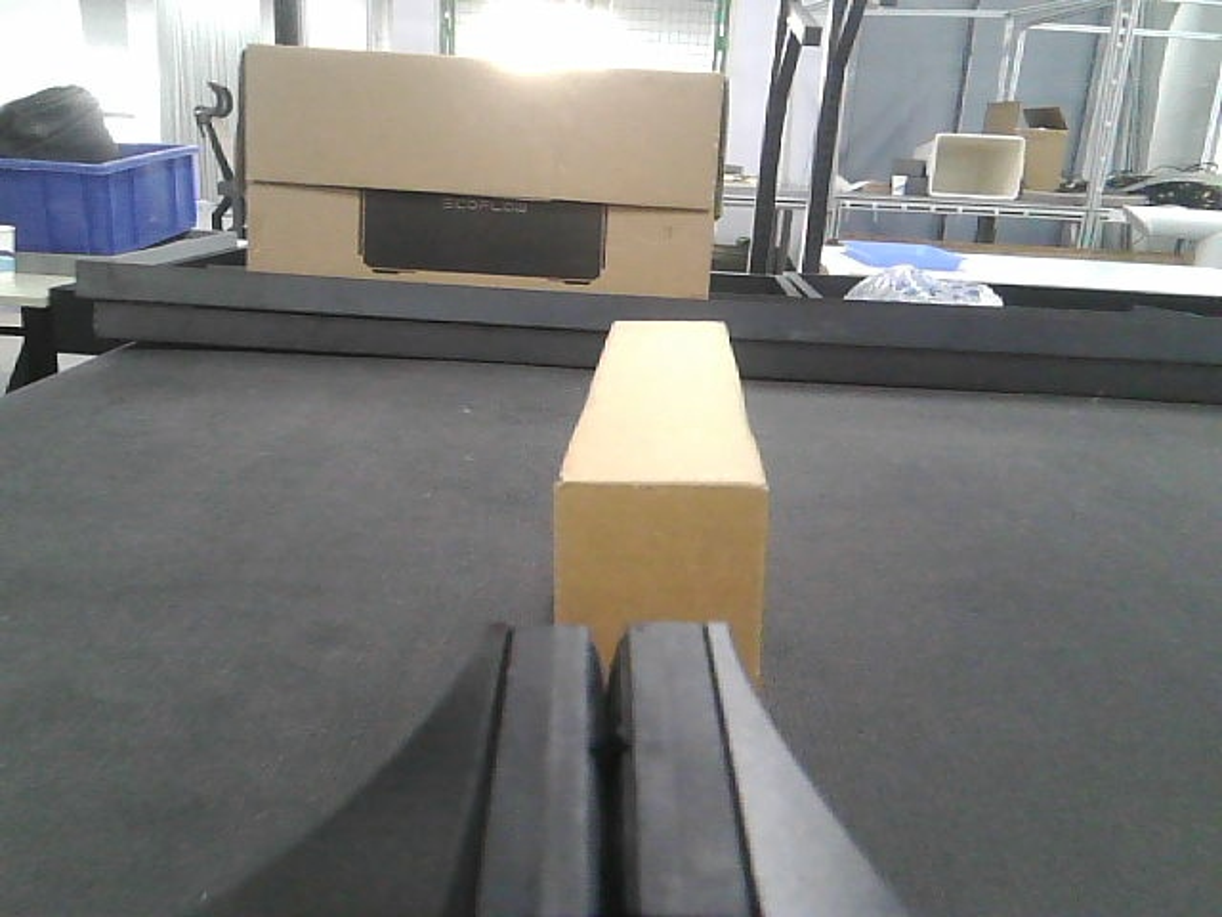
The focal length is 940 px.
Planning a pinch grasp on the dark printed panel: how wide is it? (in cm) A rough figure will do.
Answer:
Approx. 7 cm
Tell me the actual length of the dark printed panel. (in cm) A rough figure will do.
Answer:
Approx. 23 cm
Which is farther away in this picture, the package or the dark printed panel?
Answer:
The dark printed panel
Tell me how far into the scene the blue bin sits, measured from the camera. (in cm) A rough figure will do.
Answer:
Approx. 147 cm
